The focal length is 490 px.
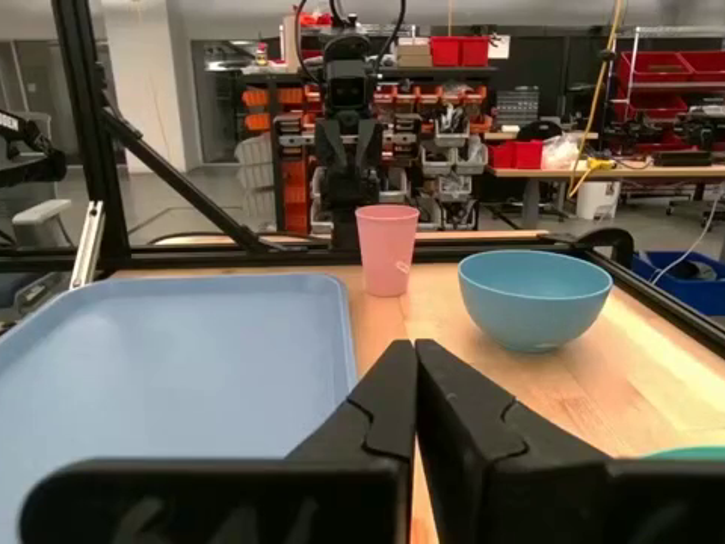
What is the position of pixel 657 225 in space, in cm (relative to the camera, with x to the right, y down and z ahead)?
(245.2, -38.2, 402.0)

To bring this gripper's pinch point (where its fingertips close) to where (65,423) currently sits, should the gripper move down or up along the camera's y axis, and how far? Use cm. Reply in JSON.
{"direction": "down", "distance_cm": 10.1}

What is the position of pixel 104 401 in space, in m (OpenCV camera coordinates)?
(-0.218, 0.109, 0.410)

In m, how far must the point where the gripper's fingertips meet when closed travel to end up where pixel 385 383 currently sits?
0.03

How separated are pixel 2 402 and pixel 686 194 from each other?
221.32 inches

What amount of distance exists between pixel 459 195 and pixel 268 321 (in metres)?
1.85

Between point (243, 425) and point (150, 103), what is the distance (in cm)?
523.5

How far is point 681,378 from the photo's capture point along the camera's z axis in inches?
17.09

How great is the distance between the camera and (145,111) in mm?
4877

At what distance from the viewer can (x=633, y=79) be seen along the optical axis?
435.0cm

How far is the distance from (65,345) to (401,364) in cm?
53.0

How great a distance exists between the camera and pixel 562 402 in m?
0.40

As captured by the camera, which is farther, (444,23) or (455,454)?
(444,23)

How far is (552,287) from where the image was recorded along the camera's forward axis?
21.37 inches

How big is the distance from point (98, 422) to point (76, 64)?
508 mm

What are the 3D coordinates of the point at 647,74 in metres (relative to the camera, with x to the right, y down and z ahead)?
(2.576, -1.783, 4.377)

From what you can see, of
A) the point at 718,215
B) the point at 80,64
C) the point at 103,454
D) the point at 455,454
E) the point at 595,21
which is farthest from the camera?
the point at 595,21

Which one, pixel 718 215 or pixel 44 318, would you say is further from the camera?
pixel 718 215

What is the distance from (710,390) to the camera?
415mm

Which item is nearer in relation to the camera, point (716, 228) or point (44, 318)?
point (44, 318)

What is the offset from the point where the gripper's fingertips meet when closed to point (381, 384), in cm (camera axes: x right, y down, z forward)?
(-0.8, -0.1, -2.9)

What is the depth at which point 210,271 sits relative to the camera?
0.74 meters

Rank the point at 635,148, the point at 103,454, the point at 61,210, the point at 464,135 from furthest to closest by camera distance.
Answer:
the point at 635,148
the point at 464,135
the point at 61,210
the point at 103,454

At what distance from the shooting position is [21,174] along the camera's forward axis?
0.78 meters

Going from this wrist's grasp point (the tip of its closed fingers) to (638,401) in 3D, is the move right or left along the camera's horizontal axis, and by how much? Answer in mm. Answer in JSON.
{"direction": "right", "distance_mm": 220}

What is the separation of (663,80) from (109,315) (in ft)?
16.88

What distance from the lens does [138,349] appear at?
499 mm
